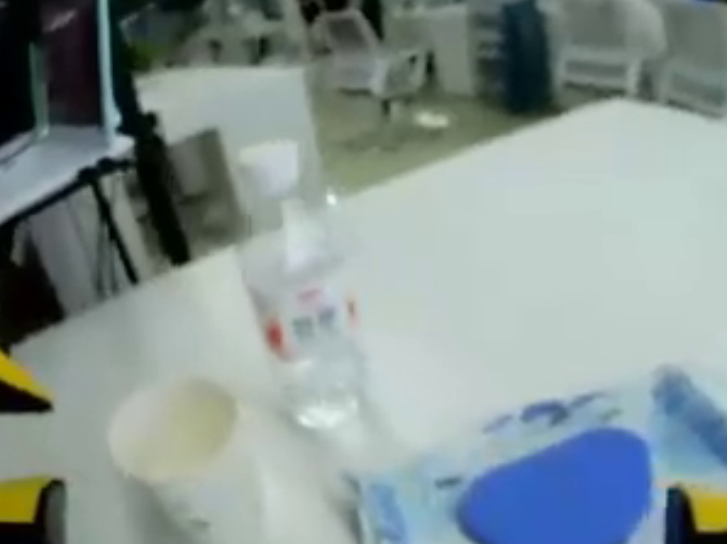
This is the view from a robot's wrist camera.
Ignore everything else; how wide is the bottle, in cm?
Answer:
5.1
Let me know the depth of the paper cup. (Unit: cm)
Answer:
24.9
What is the direct line distance between the bottle near (293,267) and the paper cup near (179,437), in cm?
Answer:
10.9
